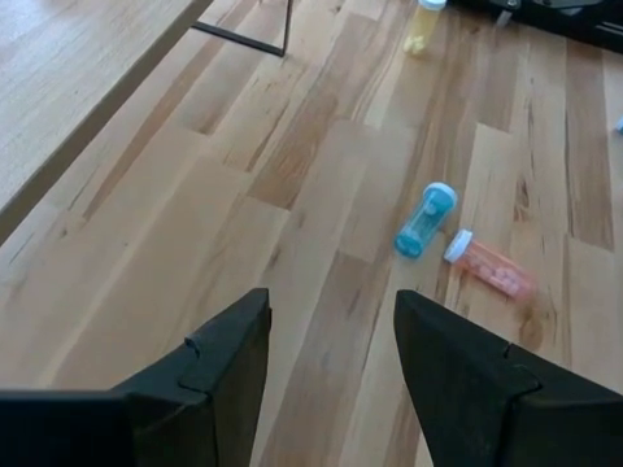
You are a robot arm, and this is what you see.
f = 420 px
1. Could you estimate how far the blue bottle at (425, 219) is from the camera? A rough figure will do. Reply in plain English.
The distance from the camera to the blue bottle at (425, 219) is 13 inches.
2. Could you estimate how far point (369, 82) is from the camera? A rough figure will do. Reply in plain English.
The distance from the camera to point (369, 82) is 17 inches.
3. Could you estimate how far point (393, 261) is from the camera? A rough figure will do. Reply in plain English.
The distance from the camera to point (393, 261) is 13 inches.
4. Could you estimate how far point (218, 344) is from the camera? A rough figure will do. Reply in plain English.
The distance from the camera to point (218, 344) is 3 inches.
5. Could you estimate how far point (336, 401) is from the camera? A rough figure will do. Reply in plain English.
The distance from the camera to point (336, 401) is 11 inches.
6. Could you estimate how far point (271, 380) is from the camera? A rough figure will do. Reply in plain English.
The distance from the camera to point (271, 380) is 11 inches.
